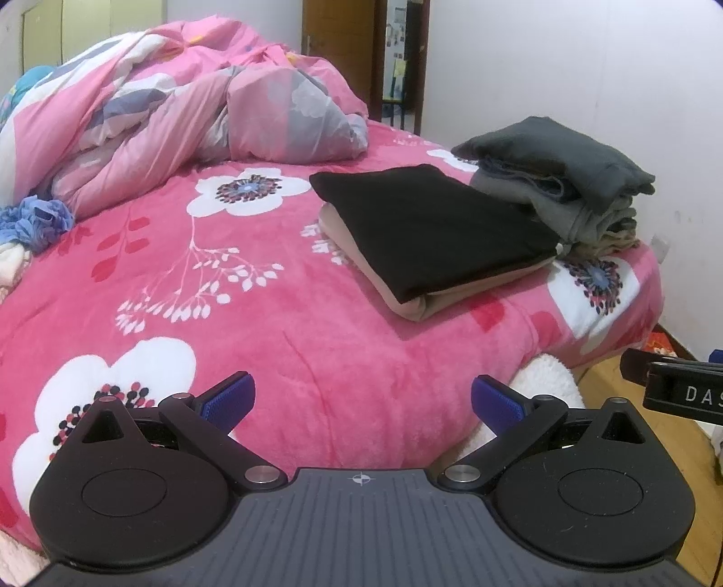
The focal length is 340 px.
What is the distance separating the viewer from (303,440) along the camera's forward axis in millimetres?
225

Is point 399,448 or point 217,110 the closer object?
point 399,448

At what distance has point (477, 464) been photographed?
0.06m

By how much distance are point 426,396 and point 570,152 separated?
1.145 feet

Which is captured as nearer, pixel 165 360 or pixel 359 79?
pixel 165 360

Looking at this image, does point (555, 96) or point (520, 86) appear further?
point (520, 86)

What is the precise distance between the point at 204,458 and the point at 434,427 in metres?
0.22

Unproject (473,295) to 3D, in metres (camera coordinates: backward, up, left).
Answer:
(-0.343, 0.001, -0.116)

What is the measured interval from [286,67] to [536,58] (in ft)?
4.17

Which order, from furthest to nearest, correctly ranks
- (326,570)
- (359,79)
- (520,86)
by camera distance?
(359,79) → (520,86) → (326,570)

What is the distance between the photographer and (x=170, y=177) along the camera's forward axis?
658 millimetres

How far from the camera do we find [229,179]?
65.6 centimetres

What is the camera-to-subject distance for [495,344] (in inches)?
11.66

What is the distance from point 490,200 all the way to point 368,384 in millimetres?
300

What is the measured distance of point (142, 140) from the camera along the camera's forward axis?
0.57m

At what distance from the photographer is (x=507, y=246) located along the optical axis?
1.110 feet

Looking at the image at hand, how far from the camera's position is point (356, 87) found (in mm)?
2444

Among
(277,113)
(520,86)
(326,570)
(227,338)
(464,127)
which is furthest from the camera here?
(464,127)

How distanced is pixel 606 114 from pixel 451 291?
4.354 ft

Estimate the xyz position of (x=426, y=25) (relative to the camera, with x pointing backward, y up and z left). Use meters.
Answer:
(-1.685, 1.815, -0.421)

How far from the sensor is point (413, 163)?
2.479ft

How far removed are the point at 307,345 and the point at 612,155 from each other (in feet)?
1.53

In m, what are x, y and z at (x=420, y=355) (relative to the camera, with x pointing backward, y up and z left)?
(-0.286, -0.051, -0.049)
